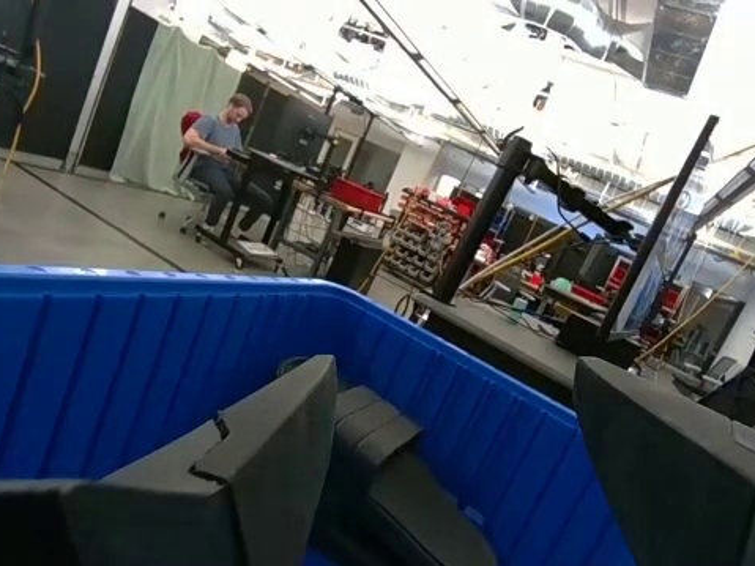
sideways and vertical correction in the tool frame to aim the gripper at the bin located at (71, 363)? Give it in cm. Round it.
23 centimeters left / 10 centimeters down
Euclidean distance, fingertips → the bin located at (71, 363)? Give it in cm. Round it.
31 centimeters
